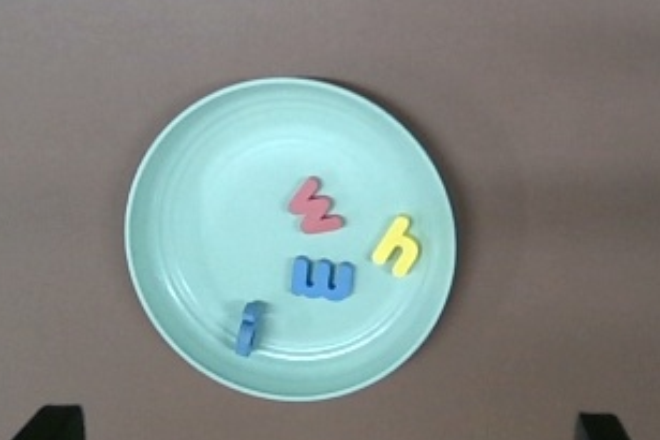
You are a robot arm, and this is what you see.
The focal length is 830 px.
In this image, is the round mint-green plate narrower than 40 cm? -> yes
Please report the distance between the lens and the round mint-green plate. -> Its depth is about 52.0 cm.
